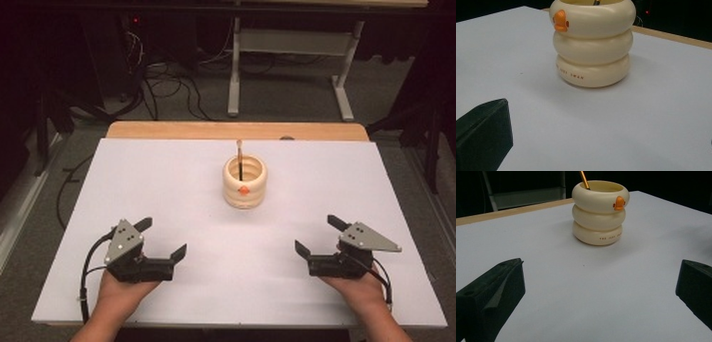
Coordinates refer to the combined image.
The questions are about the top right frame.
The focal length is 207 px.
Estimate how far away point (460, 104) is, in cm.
24.4
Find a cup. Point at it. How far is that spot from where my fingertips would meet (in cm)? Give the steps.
Where the fingertips would meet: at (611, 112), depth ≈ 11.2 cm
Cup: at (592, 39), depth ≈ 22.6 cm
Ahead = object depth − fingertip depth = 22.6 − 11.2 = 11.4 cm
Right of the fingertips ≈ -1.1 cm
Down from the fingertips ≈ -7.3 cm
Distance = √(ahead² + right² + down²) = √(11.4² + (-1.1)² + (-7.3)²) = 13.6 cm
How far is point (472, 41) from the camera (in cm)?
40.2
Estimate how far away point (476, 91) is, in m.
0.264
